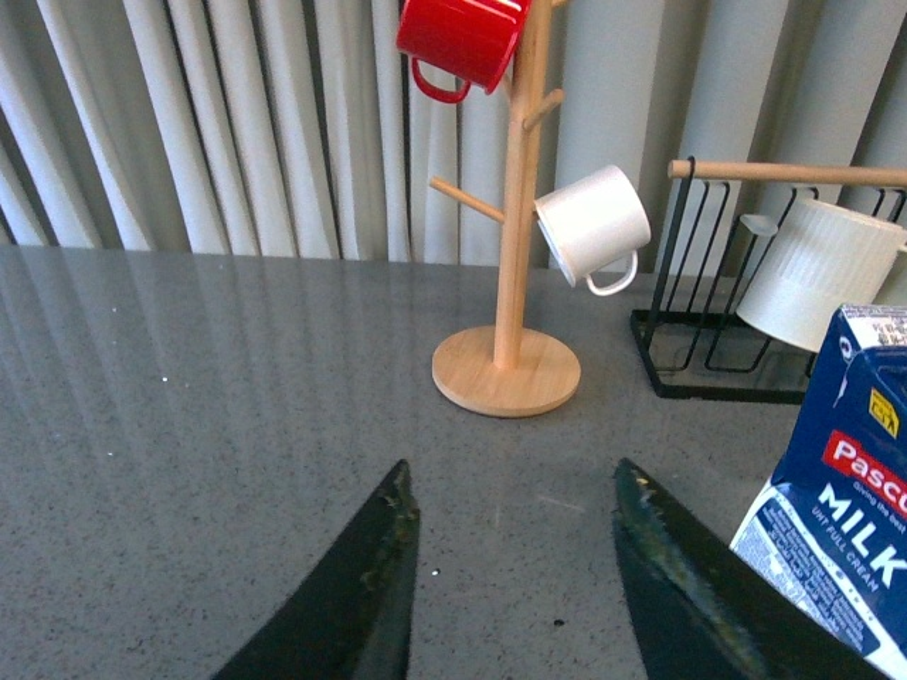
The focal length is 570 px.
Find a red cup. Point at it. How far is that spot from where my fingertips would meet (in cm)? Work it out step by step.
Where the fingertips would meet: pixel (503, 468), depth ≈ 10.2 cm
Red cup: pixel (468, 38), depth ≈ 32.8 cm
Forward = object depth − fingertip depth = 32.8 − 10.2 = 22.6 cm
Right of the fingertips ≈ 0.0 cm
Down from the fingertips ≈ -20.2 cm
Distance = √(forward² + right² + down²) = √(22.6² + 0.0² + (-20.2)²) = 30.3 cm
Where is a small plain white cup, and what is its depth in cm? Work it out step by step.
Pixel: (832, 254)
Edges: (784, 341), (856, 212)
Apparent size = √((856 − 784)² + (341 − 212)²) = 148 px
True size ≈ 10.0 cm
Distance from the camera = focal length × true size / apparent size = 570 × 10.0 / 148 = 38.5 cm
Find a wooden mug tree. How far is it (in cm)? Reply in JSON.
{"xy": [505, 369], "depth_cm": 48.6}
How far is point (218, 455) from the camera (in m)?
0.40
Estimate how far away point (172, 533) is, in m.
0.34
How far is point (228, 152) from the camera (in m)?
0.64
